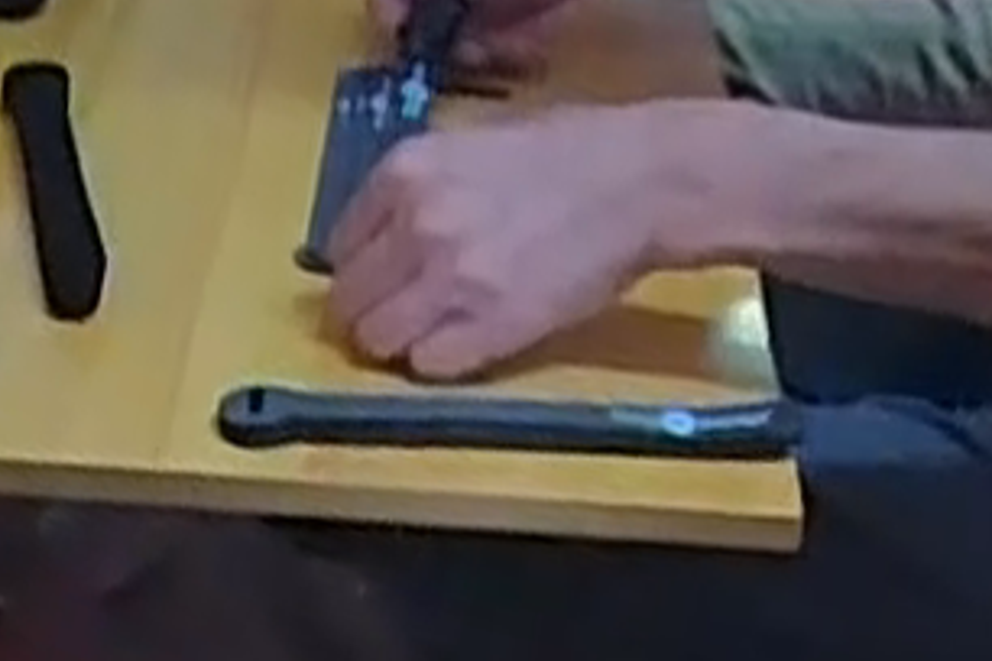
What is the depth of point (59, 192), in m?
0.83
